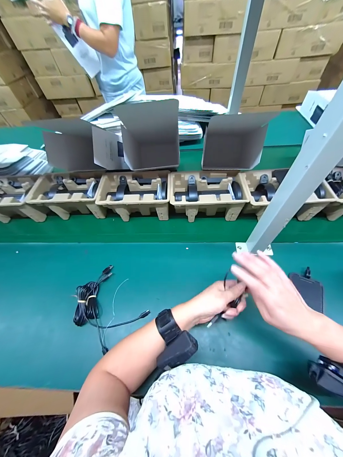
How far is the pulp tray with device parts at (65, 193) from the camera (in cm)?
60.4
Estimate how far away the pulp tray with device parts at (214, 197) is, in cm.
55.5
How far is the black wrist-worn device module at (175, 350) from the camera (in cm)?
27.9
